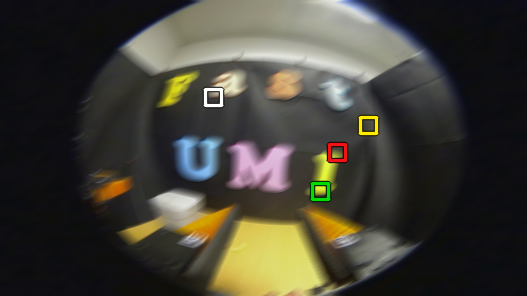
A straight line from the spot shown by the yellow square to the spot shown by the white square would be 112.3 cm long.
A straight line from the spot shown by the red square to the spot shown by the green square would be 29.3 cm long.
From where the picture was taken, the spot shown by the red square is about 71.9 cm away.
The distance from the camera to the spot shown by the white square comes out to 80.3 cm.
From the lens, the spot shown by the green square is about 73.4 cm away.
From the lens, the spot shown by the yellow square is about 70.5 cm away.
